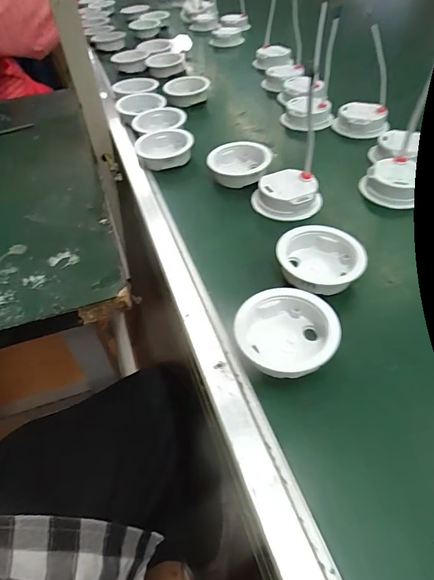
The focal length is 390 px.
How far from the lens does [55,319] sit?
364 millimetres

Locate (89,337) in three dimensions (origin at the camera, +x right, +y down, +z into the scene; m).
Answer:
(-0.158, 0.058, 0.476)

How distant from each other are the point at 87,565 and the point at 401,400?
1.892 feet

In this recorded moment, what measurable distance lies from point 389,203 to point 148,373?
364mm

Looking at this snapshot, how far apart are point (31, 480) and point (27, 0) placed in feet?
2.46

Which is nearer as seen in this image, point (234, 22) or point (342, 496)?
point (342, 496)

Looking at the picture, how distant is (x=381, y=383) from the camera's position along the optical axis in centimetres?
71.6

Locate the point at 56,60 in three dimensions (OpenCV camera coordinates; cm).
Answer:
(-38.6, -55.1, 92.7)

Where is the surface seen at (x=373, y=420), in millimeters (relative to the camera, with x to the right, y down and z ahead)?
(289, 240, 711)

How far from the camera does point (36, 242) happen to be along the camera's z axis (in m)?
0.44

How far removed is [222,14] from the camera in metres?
0.88

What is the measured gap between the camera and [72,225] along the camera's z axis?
45.4cm

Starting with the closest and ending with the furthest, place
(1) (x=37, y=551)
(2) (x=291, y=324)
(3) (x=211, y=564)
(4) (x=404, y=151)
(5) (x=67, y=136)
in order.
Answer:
1. (2) (x=291, y=324)
2. (1) (x=37, y=551)
3. (4) (x=404, y=151)
4. (5) (x=67, y=136)
5. (3) (x=211, y=564)

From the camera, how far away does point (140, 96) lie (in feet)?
1.95

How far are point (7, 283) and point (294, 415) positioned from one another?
558mm

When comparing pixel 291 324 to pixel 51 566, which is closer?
pixel 291 324

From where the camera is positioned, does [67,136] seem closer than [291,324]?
No

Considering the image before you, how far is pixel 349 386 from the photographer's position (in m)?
0.73

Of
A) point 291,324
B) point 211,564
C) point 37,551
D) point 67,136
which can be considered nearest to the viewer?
point 291,324

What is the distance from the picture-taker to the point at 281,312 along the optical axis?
307 millimetres

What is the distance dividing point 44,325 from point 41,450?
0.565ft

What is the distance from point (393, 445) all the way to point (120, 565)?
0.51 metres

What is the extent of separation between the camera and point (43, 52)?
2.186ft
